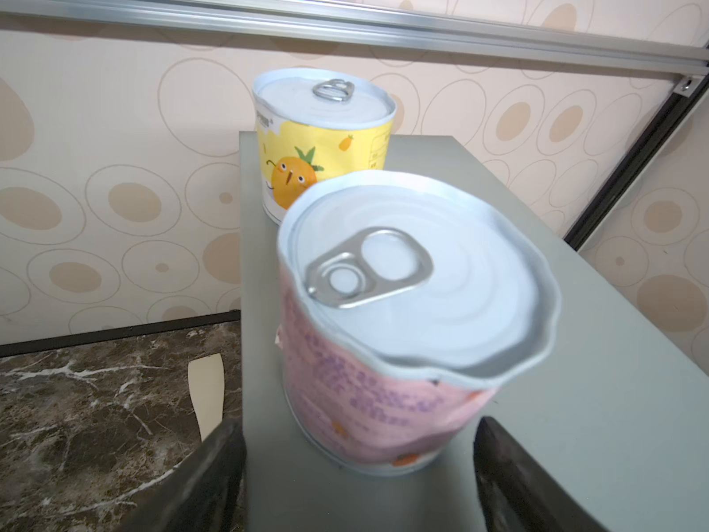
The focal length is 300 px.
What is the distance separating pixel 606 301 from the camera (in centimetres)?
16.9

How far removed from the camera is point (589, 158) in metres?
0.582

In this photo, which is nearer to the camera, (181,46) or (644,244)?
(181,46)

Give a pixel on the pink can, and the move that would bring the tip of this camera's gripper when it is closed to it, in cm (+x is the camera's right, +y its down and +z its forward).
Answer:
(395, 322), offset (0.9, -4.0, -3.0)

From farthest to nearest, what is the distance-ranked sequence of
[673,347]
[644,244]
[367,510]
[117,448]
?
1. [644,244]
2. [117,448]
3. [673,347]
4. [367,510]

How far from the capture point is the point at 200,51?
12.40 inches

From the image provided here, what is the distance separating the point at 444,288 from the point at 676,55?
65.8cm

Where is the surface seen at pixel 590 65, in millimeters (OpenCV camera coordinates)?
(358, -284, 449)

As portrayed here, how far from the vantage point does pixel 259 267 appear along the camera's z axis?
0.153 metres

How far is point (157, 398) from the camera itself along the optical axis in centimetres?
43.3

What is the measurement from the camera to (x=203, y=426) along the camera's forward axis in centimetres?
41.5

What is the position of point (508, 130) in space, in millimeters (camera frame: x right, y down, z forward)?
(253, -209, 488)

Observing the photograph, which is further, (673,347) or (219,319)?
(219,319)

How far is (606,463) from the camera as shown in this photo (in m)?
0.109

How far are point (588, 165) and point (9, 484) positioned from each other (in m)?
1.005

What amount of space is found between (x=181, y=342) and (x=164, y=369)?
0.146 feet

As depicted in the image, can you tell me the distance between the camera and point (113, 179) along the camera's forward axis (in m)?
0.372

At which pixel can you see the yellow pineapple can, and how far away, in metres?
(322,138), 0.136 metres

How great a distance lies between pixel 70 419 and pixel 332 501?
50.4 centimetres
